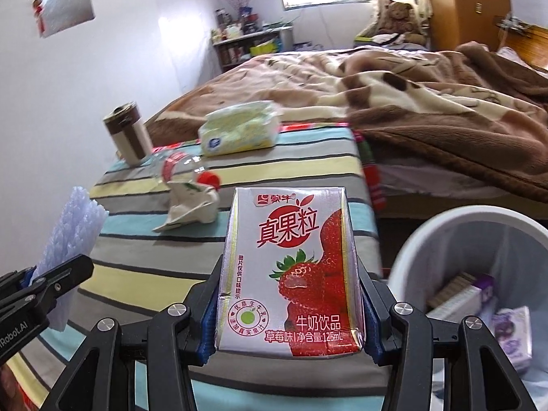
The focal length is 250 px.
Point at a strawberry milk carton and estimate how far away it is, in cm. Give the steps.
Pixel: (290, 274)
Edge pixels: (221, 272), (357, 272)
Apparent size = 357 - 221 = 136 px
True size ~ 5.0 cm
Distance from the camera = focal length * true size / apparent size = 250 * 5.0 / 136 = 9.2 cm
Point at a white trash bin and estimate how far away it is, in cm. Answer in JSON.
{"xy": [492, 292], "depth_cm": 22.4}
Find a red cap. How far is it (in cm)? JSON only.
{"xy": [208, 180], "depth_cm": 30.7}
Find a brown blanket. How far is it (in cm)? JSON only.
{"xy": [434, 111], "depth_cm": 55.2}
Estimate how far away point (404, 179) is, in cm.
47.7
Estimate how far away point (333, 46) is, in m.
2.256
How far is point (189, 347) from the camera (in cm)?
6.4
